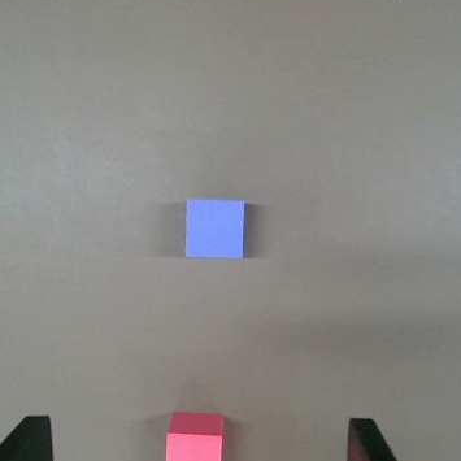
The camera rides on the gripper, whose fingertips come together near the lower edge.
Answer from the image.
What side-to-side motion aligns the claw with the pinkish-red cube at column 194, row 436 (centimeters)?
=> left by 3 centimetres
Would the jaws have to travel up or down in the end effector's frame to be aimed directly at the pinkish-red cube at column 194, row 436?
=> down
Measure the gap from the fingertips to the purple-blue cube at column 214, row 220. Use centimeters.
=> approx. 38 centimetres
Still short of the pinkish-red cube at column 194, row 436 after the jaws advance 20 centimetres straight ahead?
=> yes
